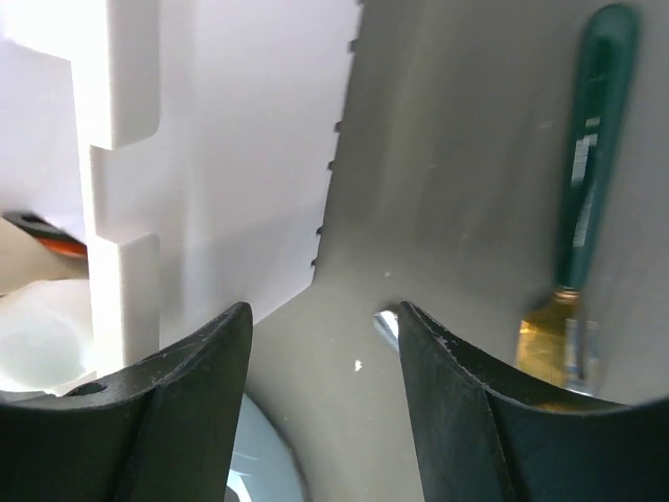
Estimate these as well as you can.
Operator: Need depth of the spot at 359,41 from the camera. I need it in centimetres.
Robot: Roughly 15.1cm.
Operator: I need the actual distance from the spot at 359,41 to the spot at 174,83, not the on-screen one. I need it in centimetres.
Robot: Roughly 8.5cm.
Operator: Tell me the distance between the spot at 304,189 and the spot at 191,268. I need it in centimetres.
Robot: Roughly 5.9cm.
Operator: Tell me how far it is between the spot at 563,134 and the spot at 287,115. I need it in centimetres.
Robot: Roughly 8.8cm.
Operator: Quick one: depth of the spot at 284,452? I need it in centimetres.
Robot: Roughly 23.6cm.
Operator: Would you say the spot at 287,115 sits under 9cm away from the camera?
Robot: No.
